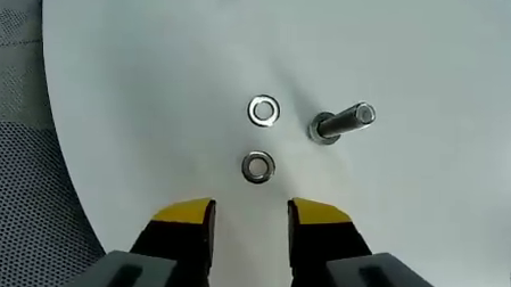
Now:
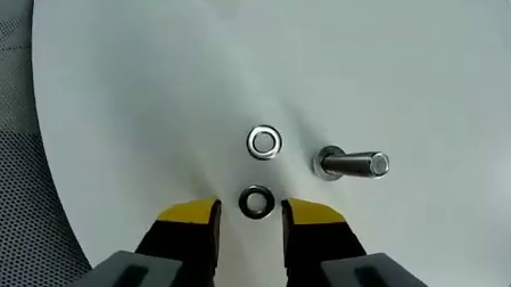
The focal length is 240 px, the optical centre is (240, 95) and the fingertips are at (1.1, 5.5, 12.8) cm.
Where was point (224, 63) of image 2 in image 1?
[226, 41]
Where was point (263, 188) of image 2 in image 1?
[264, 153]
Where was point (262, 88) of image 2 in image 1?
[261, 62]
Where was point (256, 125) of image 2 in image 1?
[256, 95]
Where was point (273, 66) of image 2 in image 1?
[271, 43]
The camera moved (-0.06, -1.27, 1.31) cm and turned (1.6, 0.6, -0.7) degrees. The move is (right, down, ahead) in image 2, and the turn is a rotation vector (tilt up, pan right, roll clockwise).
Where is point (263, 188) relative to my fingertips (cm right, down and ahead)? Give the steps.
Same point in image 1: (264, 153)
Lens distortion: too large to triangulate
Depth by eye ~ 12.6 cm
Right of the camera ~ 1.3 cm
Down from the camera ~ 5.2 cm
Offset = (right, down, depth) - fingertips = (1.3, 5.2, 12.6) - (1.1, 5.5, 12.8) = (0.2, -0.3, -0.2) cm
If I closed now, would that point be between the fingertips? yes
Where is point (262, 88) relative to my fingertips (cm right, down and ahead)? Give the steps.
Same point in image 1: (261, 62)
Lens distortion: small
With the camera's turn undone = (261, 62) rotated by (-1.6, -0.6, 0.7) degrees = (259, 69)
Shift in y = 69 - 88 = -19 px
Pixels from centre = 69 - 95 = -26 px
Depth = (focal length * move down - pixels from centre * move ahead) / shift = (240 * (-1.27) - (-26) * 1.31) / (-19) = (-304.8 - (-34.06)) / (-19) = -270.74 / (-19) = 14.2 cm
Right of the camera = (x - centre x) * depth / focal length = (262 - 240) * 14.2 / 240 = 1.3 cm
Down from the camera = (y - centre y) * depth / focal length = (88 - 95) * 14.2 / 240 = -0.4 cm
Offset = (right, down, depth) - fingertips = (1.3, -0.4, 14.2) - (1.1, 5.5, 12.8) = (0.2, -5.9, 1.4) cm
If I closed now, would that point be between the fingertips? no
